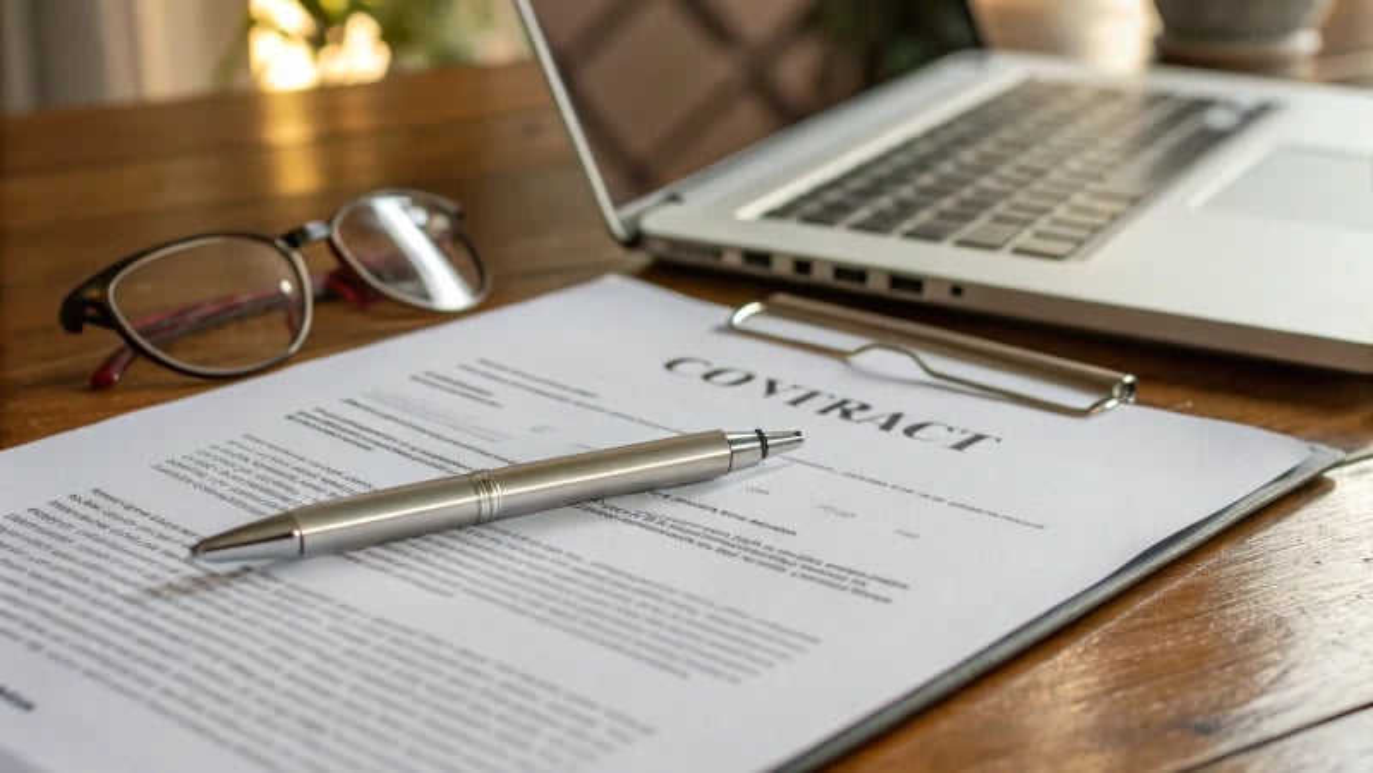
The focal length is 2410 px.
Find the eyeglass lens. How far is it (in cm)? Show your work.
Position in the image: (215, 303)
Endpoints: (110, 298), (308, 306)
Size in pixels = sqrt((308 - 110)^2 + (306 - 298)^2) = 198 px
Actual size ≈ 5.6 cm
Distance = focal length * actual size / size in pixels = 2410 * 5.6 / 198 = 68.2 cm
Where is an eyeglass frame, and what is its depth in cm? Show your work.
Position in the image: (289, 246)
Endpoints: (62, 325), (471, 239)
Size in pixels = sqrt((471 - 62)^2 + (325 - 239)^2) = 418 px
Actual size ≈ 11.3 cm
Distance = focal length * actual size / size in pixels = 2410 * 11.3 / 418 = 65.2 cm
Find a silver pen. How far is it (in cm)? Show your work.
Position in the image: (489, 497)
Endpoints: (191, 553), (798, 435)
Size in pixels = sqrt((798 - 191)^2 + (553 - 435)^2) = 618 px
Actual size ≈ 14.1 cm
Distance = focal length * actual size / size in pixels = 2410 * 14.1 / 618 = 55.0 cm
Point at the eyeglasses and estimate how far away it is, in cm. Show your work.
Position in the image: (273, 286)
Endpoints: (67, 330), (469, 241)
Size in pixels = sqrt((469 - 67)^2 + (330 - 241)^2) = 412 px
Actual size ≈ 11.8 cm
Distance = focal length * actual size / size in pixels = 2410 * 11.8 / 412 = 69.0 cm
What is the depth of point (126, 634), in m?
0.512
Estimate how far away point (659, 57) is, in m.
0.766
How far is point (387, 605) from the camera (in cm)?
52.0
